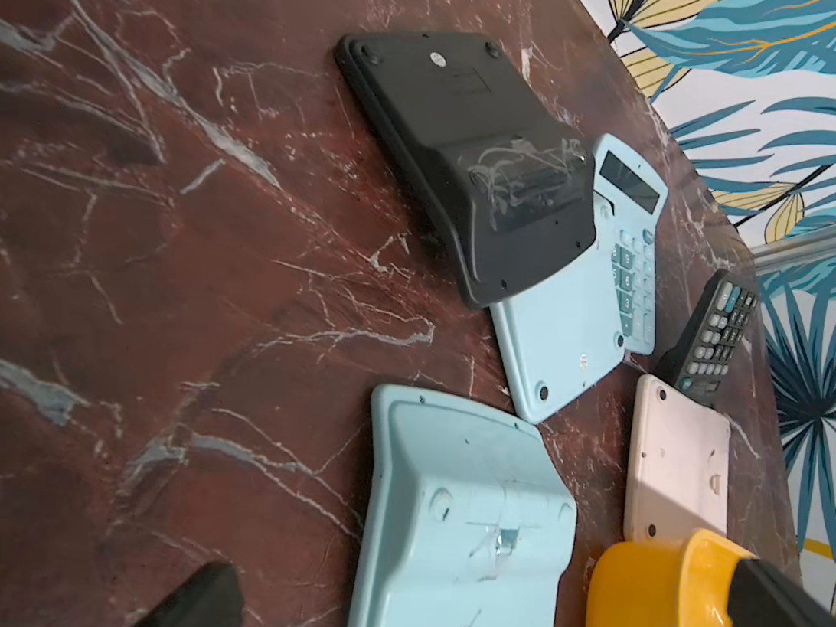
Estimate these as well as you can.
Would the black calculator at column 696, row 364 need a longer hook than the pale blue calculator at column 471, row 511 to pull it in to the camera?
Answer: yes
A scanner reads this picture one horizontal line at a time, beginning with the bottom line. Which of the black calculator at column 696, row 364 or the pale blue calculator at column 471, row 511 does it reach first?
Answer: the pale blue calculator
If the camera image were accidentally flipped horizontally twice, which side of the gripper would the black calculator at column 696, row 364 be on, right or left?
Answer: right
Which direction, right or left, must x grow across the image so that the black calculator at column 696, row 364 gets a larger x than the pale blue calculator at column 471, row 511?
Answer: right
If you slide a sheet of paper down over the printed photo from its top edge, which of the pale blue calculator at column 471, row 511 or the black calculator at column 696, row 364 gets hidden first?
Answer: the black calculator
